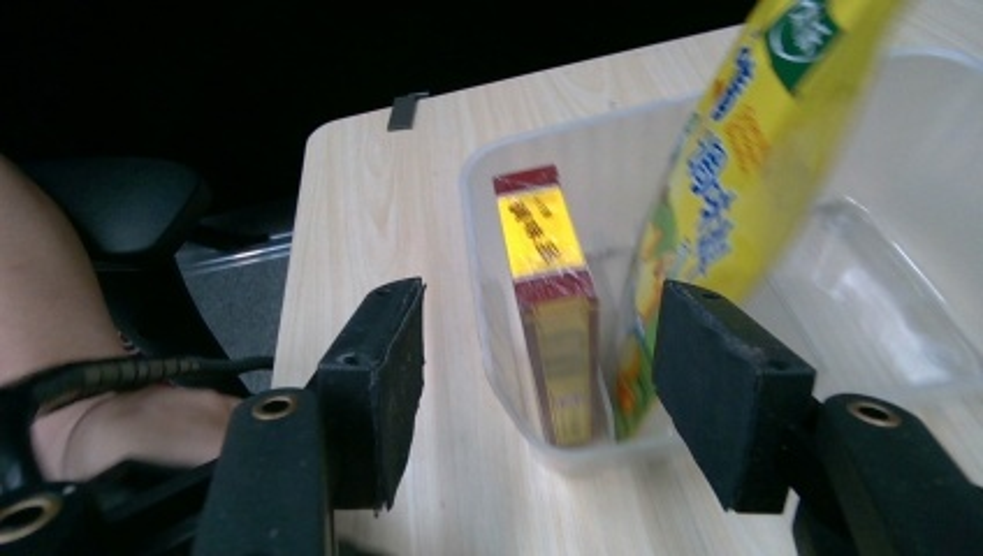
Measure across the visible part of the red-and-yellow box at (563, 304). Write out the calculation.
Physical span: about 2.2 cm
Endpoints: (520, 314), (595, 298)
Apparent span = sqrt((595 - 520)^2 + (314 - 298)^2) = 77 px
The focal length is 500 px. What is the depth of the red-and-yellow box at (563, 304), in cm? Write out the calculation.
Depth = focal length * physical span / apparent span = 500 * 2.2 / 77 = 14.3 cm
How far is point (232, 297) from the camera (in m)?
1.250
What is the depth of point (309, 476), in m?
0.056
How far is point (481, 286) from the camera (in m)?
0.202
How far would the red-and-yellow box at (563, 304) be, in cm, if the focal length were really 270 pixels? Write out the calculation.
Depth = focal length * physical span / apparent span = 270 * 2.2 / 77 = 7.7 cm
